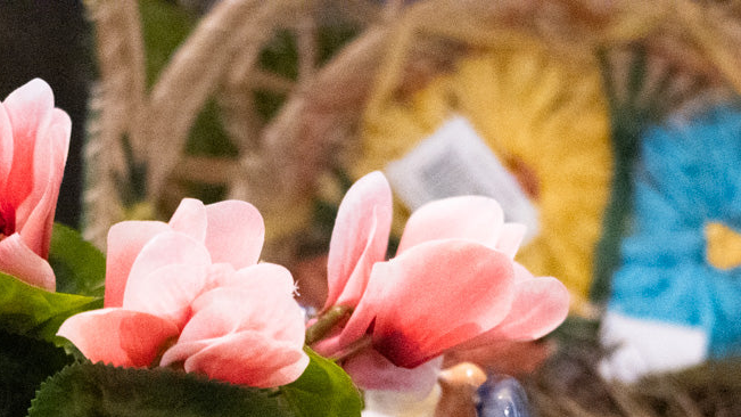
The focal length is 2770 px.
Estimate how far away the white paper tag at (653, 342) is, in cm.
116.7
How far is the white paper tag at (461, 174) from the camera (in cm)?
115.7
